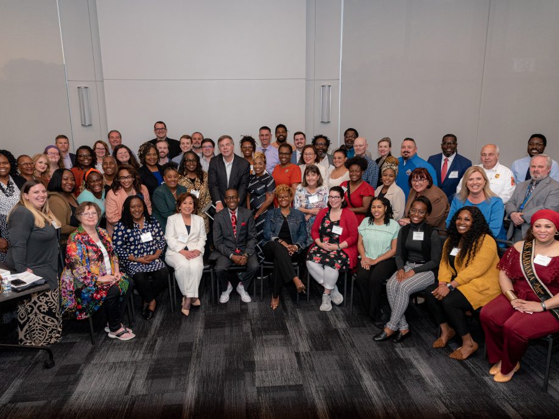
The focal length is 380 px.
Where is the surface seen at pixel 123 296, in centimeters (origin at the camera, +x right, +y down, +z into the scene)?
(-146, 81, 352)

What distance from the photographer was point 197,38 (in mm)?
6750

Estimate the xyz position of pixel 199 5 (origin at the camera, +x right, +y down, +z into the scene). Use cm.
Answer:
(-141, -360, 665)

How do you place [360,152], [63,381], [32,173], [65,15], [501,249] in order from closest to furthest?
[63,381], [501,249], [32,173], [360,152], [65,15]

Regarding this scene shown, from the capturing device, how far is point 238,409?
8.51 feet

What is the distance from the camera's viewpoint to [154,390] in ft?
9.13

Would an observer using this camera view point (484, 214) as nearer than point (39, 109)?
Yes

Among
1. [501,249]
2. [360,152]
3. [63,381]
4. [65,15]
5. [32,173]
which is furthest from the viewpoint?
[65,15]

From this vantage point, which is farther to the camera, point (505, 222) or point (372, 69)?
point (372, 69)

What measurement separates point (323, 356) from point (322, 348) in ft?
0.40

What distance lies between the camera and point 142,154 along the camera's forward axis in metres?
4.83

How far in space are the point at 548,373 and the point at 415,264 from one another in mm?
1291

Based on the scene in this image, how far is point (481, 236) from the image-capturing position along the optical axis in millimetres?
3247

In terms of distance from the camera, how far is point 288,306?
4.10 meters

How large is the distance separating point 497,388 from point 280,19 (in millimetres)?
6371

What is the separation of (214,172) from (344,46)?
13.3ft

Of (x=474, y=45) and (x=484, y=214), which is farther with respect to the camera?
(x=474, y=45)

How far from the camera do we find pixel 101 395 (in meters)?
2.73

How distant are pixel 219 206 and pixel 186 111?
10.3ft

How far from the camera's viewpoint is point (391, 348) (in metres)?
3.34

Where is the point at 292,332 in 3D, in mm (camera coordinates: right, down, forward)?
(118, 1164, 3594)

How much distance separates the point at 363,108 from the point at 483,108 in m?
2.08

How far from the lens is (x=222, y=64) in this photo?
689 cm
